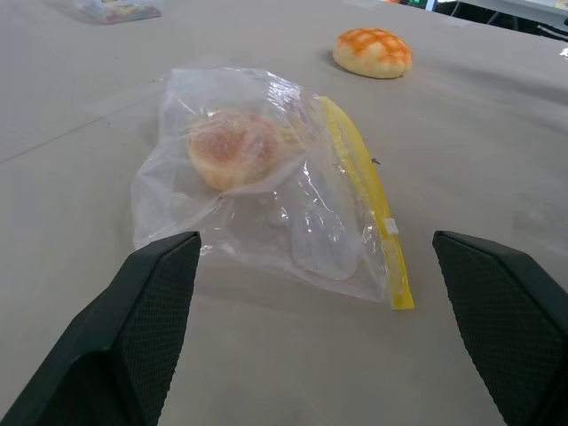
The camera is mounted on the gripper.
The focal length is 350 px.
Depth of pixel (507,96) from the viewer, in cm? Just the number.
34.5
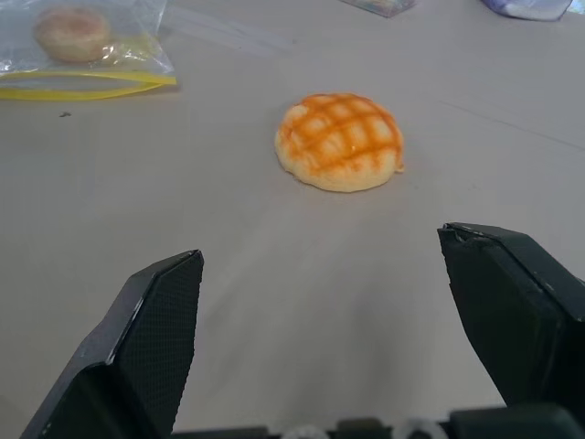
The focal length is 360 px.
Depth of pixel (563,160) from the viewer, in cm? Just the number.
29.8
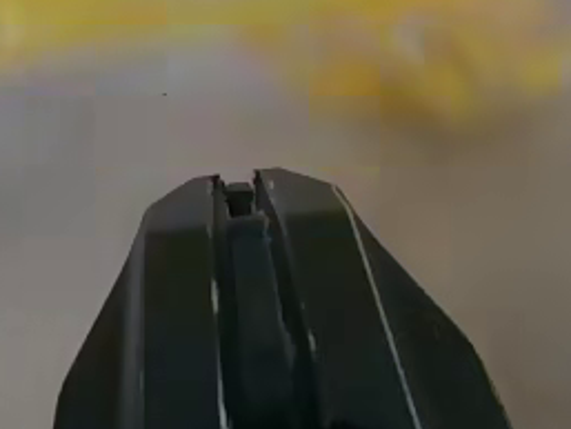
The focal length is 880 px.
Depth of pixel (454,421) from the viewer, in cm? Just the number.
6.5
